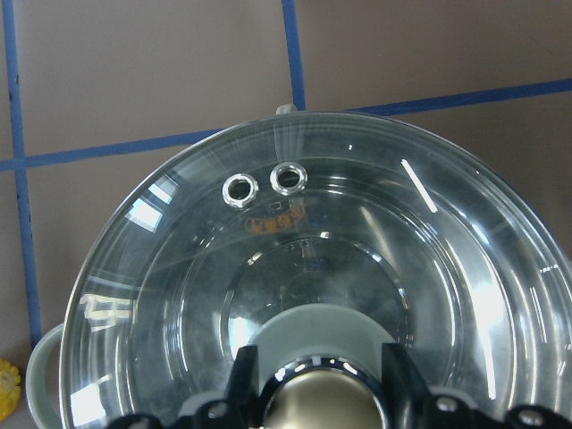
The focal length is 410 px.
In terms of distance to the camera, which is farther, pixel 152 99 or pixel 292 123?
pixel 152 99

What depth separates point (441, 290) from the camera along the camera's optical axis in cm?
22.7

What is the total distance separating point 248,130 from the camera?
8.11 inches

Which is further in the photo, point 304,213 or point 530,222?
point 304,213

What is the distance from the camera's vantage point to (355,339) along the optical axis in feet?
0.510

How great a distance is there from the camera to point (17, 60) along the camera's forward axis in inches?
14.00

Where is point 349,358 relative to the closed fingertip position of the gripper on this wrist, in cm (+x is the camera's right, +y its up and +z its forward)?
(0.9, 1.0, -1.8)

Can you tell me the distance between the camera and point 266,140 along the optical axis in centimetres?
21.1

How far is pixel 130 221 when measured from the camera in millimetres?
203

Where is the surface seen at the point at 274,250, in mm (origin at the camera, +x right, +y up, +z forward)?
(-10, -23, 247)

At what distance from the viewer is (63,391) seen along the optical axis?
0.615ft

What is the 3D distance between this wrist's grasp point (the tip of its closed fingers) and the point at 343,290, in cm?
8.5

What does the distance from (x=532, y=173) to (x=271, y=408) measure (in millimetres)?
293

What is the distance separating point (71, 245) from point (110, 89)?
0.135 m

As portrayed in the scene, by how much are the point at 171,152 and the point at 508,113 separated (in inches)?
10.87

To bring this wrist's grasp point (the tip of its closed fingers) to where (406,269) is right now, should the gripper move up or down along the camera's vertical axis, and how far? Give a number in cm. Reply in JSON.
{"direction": "up", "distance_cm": 2.7}

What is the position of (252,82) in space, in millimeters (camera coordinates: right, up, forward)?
(-32, 108, 344)

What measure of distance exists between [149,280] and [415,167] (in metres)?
0.150

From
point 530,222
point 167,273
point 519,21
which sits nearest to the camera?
point 530,222

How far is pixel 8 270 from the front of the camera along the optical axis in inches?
13.61

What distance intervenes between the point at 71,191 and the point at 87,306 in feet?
0.604

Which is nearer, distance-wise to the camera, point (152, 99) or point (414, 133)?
point (414, 133)

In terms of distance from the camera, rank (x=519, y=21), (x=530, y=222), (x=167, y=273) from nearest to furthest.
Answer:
1. (x=530, y=222)
2. (x=167, y=273)
3. (x=519, y=21)

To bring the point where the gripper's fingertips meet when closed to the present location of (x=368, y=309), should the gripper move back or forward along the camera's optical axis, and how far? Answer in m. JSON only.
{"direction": "forward", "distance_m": 0.081}

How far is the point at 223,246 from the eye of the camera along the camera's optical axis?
24.0 cm

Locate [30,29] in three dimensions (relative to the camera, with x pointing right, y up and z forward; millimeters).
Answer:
(-227, 158, 356)

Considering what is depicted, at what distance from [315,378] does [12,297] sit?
0.320 metres
